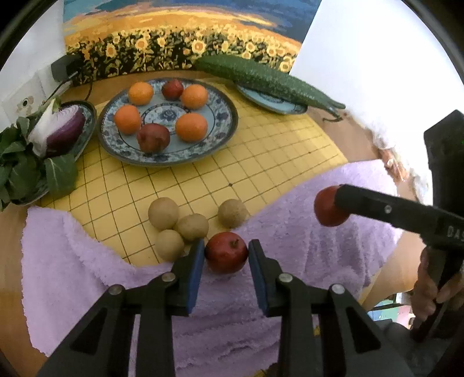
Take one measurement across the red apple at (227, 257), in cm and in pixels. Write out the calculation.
Real span ≈ 3.0 cm
Endpoints: (220, 232), (232, 273)
Apparent span = √((232 − 220)² + (273 − 232)²) = 43 px
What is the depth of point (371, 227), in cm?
19.4
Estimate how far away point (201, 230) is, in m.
0.135
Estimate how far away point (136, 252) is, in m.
0.133
